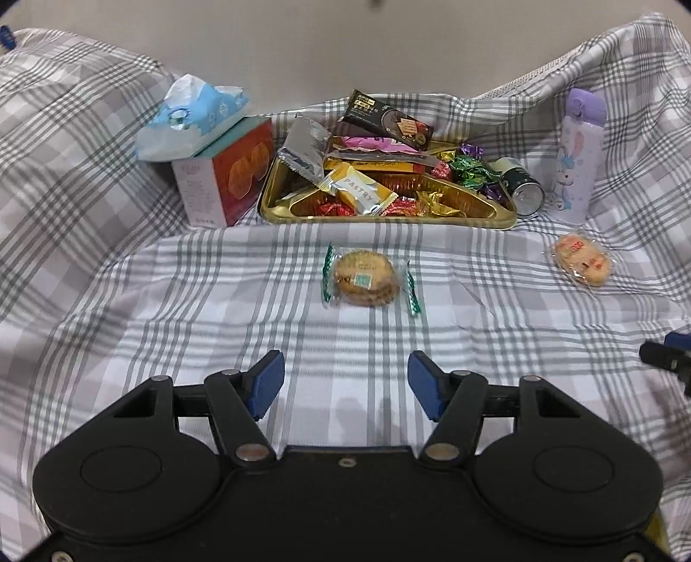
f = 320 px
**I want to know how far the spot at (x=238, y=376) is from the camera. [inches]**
Approximately 4 inches.

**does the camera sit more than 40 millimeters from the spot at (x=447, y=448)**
Yes.

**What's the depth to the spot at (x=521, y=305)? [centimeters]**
Approximately 26 centimeters.

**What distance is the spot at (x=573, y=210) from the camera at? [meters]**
Approximately 0.36 meters.

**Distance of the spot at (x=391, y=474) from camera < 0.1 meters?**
Yes.

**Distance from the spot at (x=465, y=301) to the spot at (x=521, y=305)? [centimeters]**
Approximately 6 centimeters.

